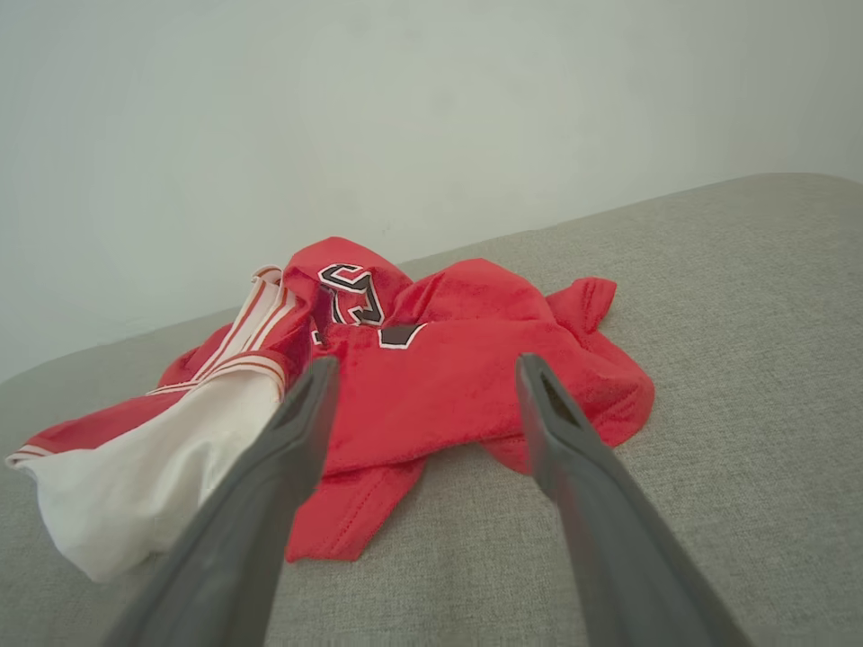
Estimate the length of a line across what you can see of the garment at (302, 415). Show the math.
True span ~ 31.6 cm
Opposite edges: (47, 527), (609, 281)
Span in the image = sqrt((609 - 47)**2 + (527 - 281)**2) = 613 px
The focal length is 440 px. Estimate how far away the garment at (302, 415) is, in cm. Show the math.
Depth = focal length * true span / span in the image = 440 * 31.6 / 613 = 22.7 cm
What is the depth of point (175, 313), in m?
0.719
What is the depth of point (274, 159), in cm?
59.5
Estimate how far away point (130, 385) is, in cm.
37.8
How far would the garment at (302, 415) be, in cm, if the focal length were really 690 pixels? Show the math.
Depth = focal length * true span / span in the image = 690 * 31.6 / 613 = 35.6 cm
